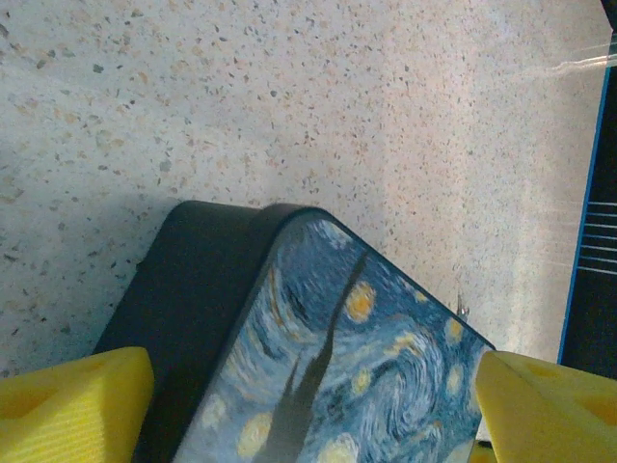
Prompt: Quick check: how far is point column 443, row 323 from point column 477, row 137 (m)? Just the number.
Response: 0.219

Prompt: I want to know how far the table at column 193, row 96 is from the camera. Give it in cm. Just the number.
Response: 15.1

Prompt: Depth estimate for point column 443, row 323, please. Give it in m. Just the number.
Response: 0.155

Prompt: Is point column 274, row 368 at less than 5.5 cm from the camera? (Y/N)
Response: N

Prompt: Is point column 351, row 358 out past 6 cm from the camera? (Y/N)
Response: Y

